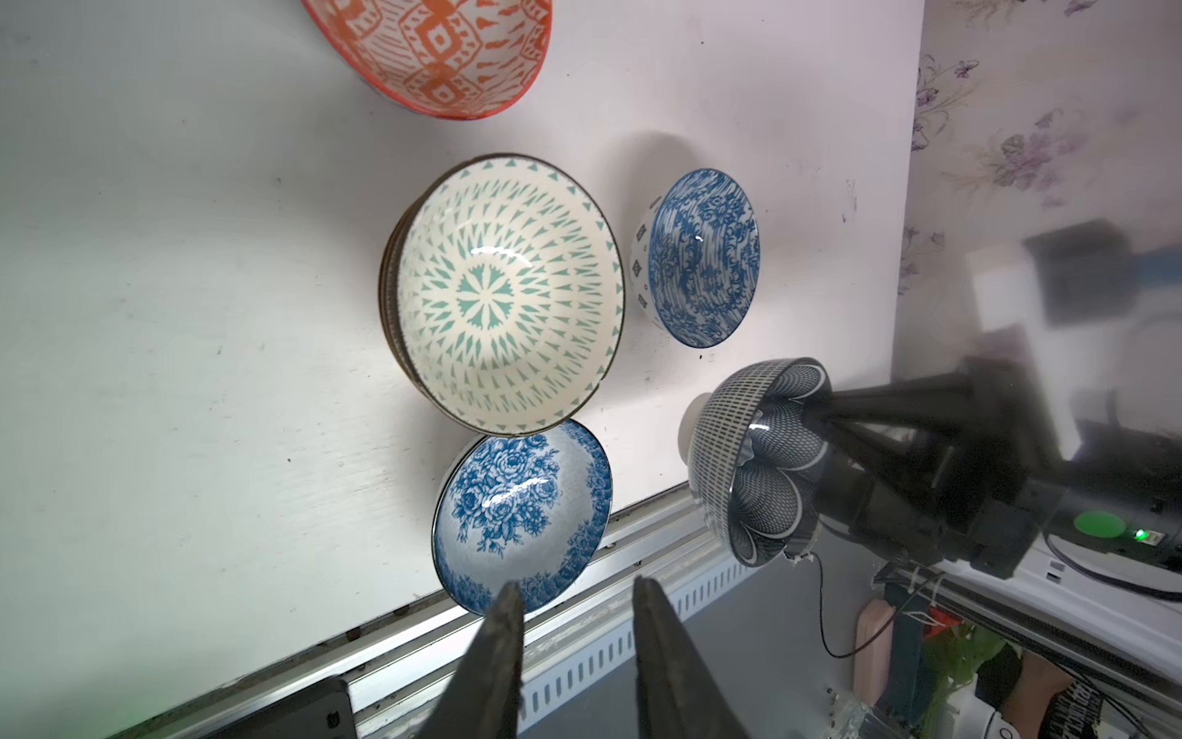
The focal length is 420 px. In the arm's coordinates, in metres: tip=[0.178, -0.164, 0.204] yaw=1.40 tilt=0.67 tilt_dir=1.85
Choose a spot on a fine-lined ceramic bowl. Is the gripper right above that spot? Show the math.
Fine-lined ceramic bowl: at (695, 244)
Spot straight below the gripper: (397, 401)
Error right in the picture ~ 0.235 m
Error up in the picture ~ 0.092 m
Picture right, in the arm's axes = (cos(yaw), sin(yaw)) = (cos(1.40), sin(1.40)) = (0.170, 0.985)
Picture up, in the arm's axes = (-sin(yaw), cos(yaw)) = (-0.985, 0.170)
Move = error right * picture right + error up * picture up = 0.235 * (0.170, 0.985) + 0.092 * (-0.985, 0.170) = (-0.051, 0.247) m
New position = tip + move = (0.178, -0.164) + (-0.051, 0.247) = (0.127, 0.083) m
Length of the move = sqrt((-0.051)**2 + 0.247**2) = 0.252 m
Lined up (within 0.02 m)? 0.252 >= 0.02, so no
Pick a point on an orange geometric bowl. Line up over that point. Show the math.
Orange geometric bowl: at (453, 57)
Spot straight below the gripper: (397, 401)
Error right in the picture ~ 0.042 m
Error up in the picture ~ 0.181 m
Picture right, in the arm's axes = (cos(yaw), sin(yaw)) = (cos(1.40), sin(1.40)) = (0.170, 0.985)
Picture up, in the arm's axes = (-sin(yaw), cos(yaw)) = (-0.985, 0.170)
Move = error right * picture right + error up * picture up = 0.042 * (0.170, 0.985) + 0.181 * (-0.985, 0.170) = (-0.171, 0.072) m
New position = tip + move = (0.178, -0.164) + (-0.171, 0.072) = (0.007, -0.092) m
Length of the move = sqrt((-0.171)**2 + 0.072**2) = 0.186 m
Lined up before the move (within 0.02 m)? 0.186 >= 0.02, so no
